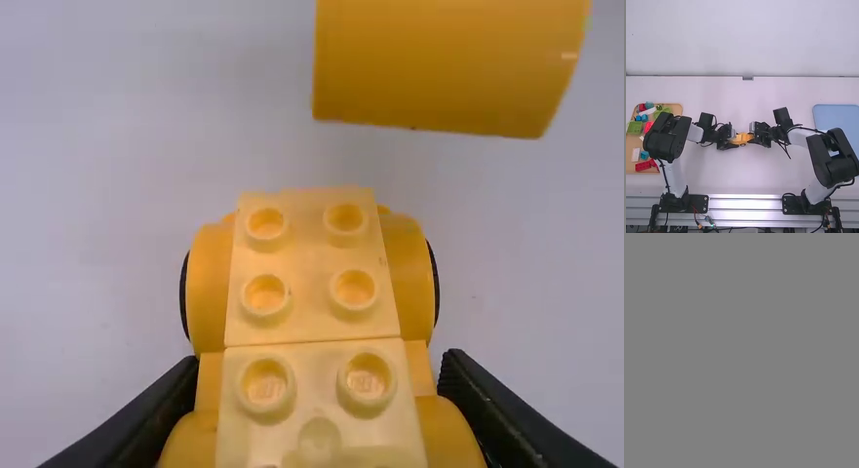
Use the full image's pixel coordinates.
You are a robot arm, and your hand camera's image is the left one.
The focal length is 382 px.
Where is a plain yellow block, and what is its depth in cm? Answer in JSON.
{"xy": [439, 63], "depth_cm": 4.8}
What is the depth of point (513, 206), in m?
0.14
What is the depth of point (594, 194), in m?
0.14
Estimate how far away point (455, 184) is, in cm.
14.6
